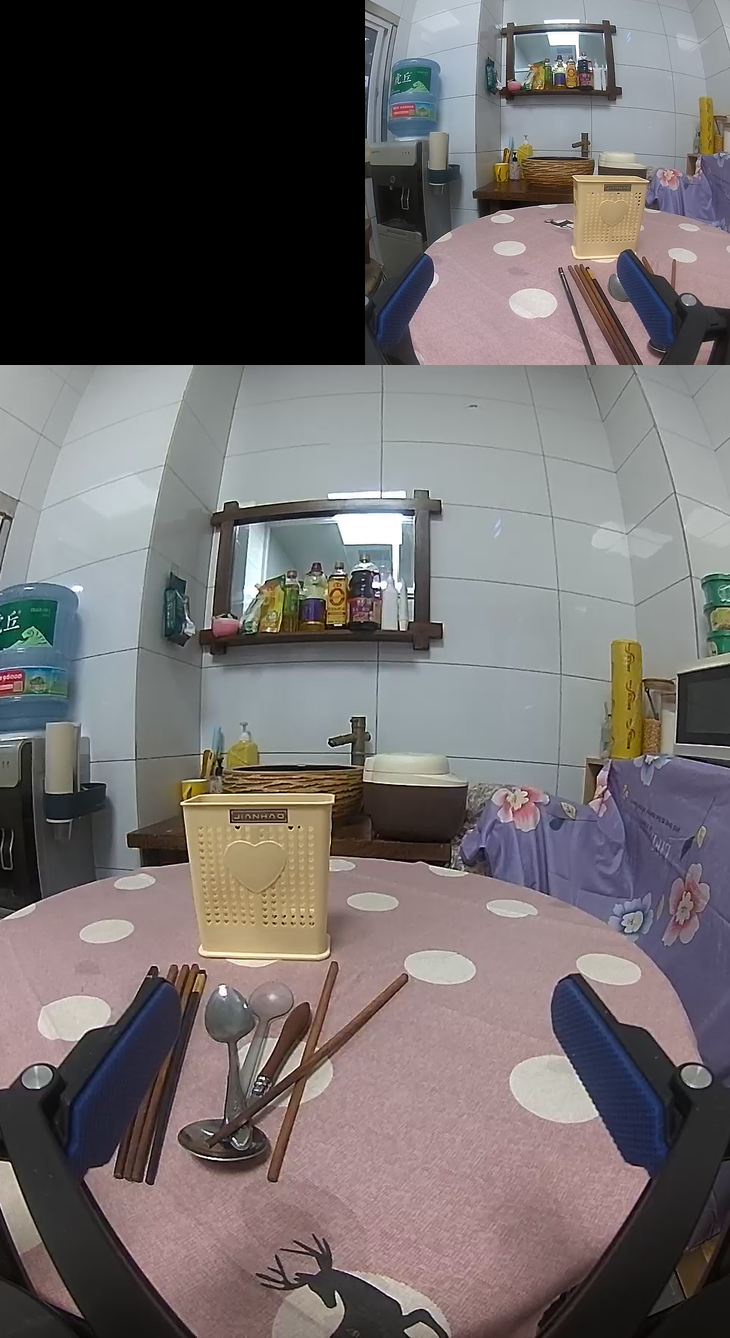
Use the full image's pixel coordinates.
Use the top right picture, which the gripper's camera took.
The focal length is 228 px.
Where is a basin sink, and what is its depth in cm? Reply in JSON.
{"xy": [558, 169], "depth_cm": 103.1}
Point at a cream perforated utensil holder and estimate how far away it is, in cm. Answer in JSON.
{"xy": [610, 217], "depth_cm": 39.9}
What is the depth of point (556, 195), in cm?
101.5
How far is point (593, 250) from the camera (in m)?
0.42
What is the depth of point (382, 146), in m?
0.90
